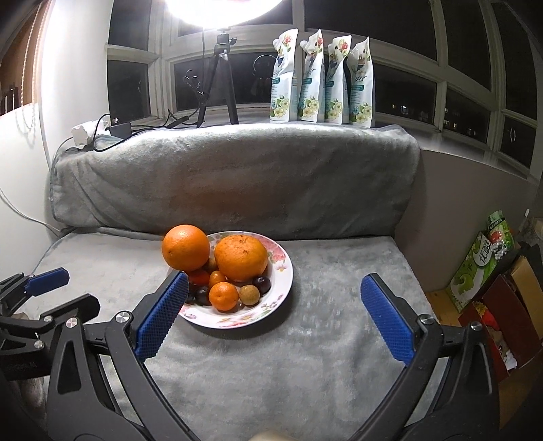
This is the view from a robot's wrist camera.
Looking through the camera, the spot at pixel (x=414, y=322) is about 62 mm away.
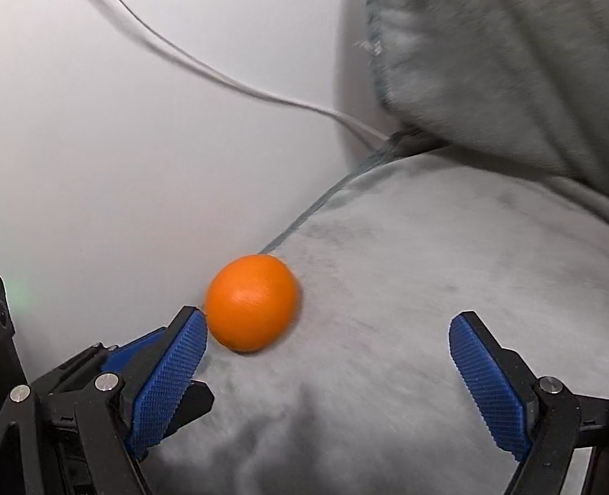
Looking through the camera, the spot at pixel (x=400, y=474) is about 153 mm away.
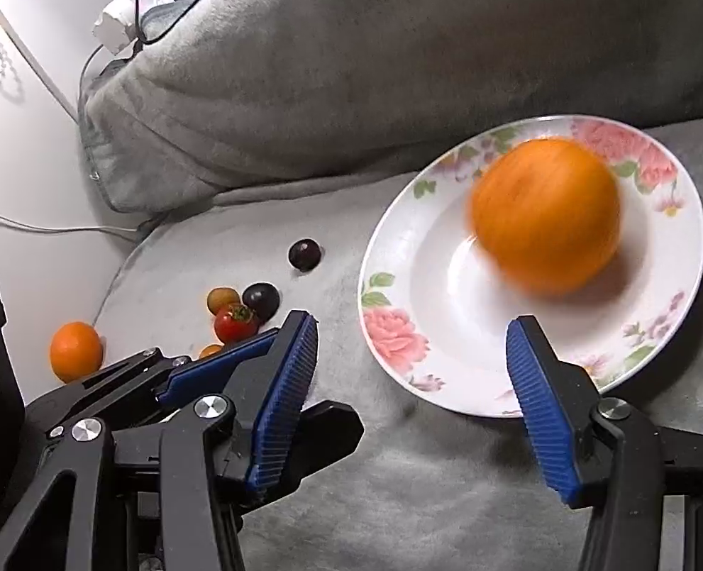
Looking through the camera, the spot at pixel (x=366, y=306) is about 231 mm away.
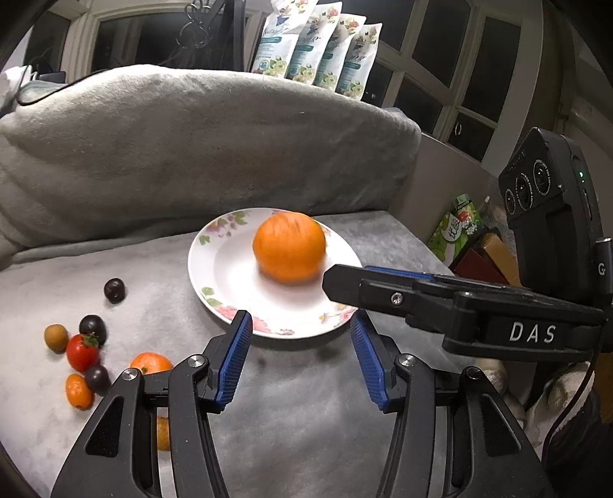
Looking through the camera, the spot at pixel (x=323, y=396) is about 165 mm away.
